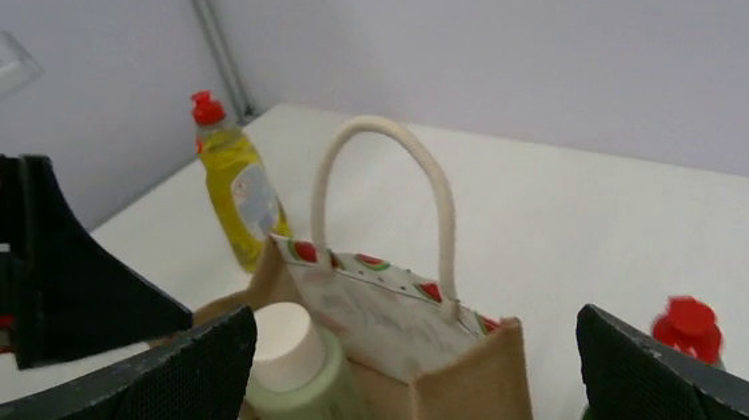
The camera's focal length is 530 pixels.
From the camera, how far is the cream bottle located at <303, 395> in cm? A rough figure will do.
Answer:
32
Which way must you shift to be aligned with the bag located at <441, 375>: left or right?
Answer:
right
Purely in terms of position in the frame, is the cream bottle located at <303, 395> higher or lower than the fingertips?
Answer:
Lower.
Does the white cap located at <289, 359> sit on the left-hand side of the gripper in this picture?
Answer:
Yes.
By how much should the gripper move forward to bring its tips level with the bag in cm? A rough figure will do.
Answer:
5
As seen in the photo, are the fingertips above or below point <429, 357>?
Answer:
Above.
